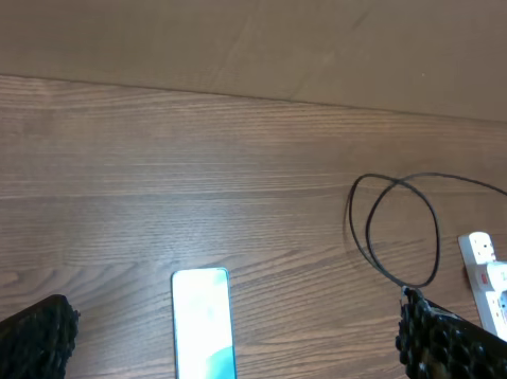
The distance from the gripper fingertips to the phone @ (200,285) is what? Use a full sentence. The Euclidean distance from the gripper fingertips to the phone @ (200,285) is 377 mm.
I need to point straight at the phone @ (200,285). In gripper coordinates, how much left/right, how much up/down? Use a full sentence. In gripper coordinates, pointing the fingers straight at the phone @ (200,285) calls for a shift of 53 mm to the left and 241 mm down.
